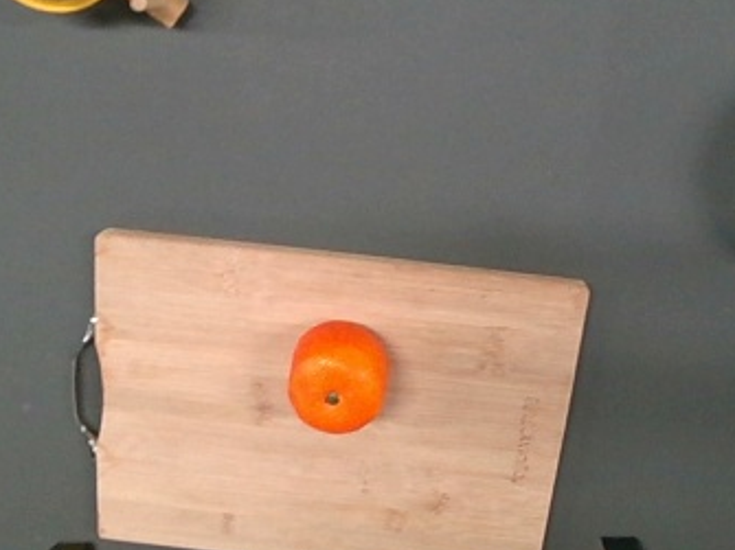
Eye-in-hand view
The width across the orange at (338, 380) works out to 5.9 cm.
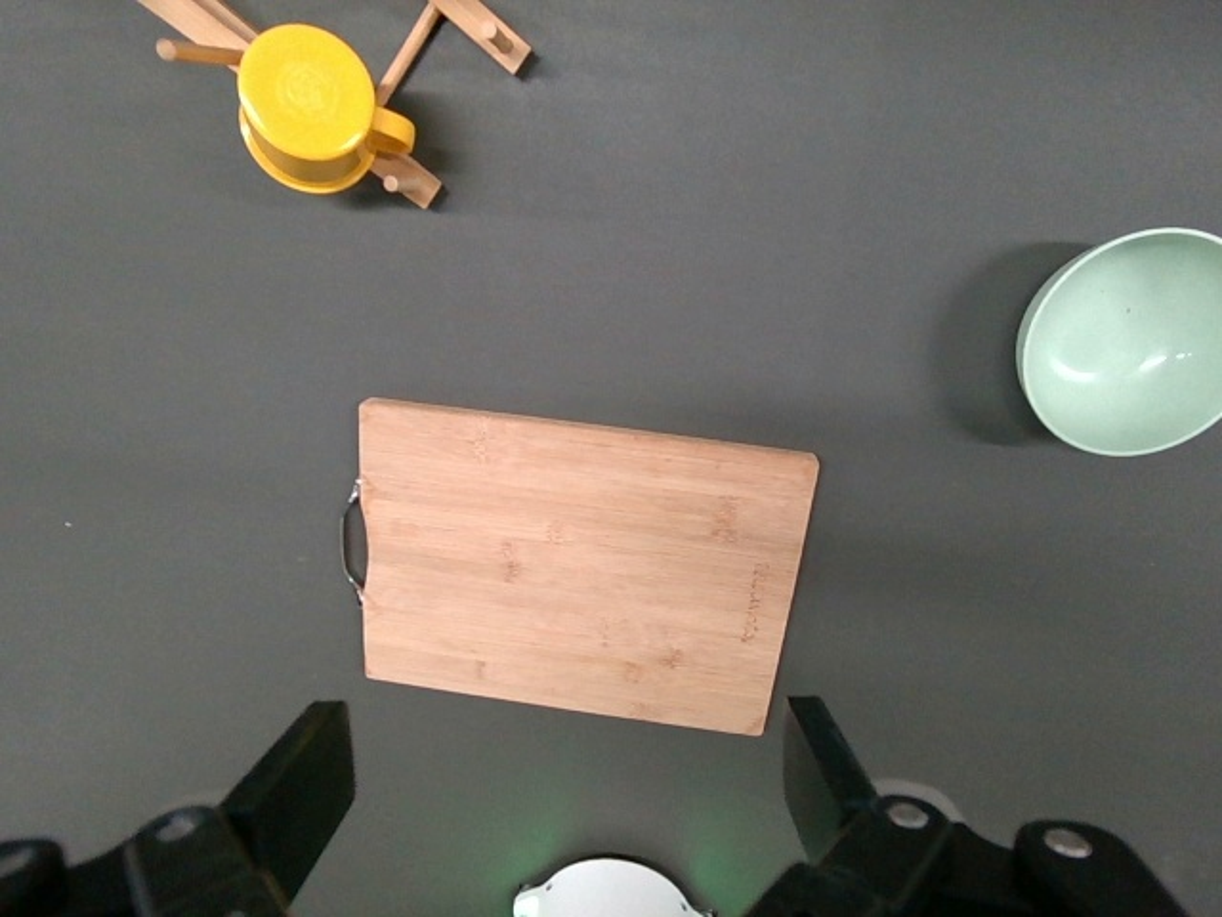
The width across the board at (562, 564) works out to 32.5 cm.
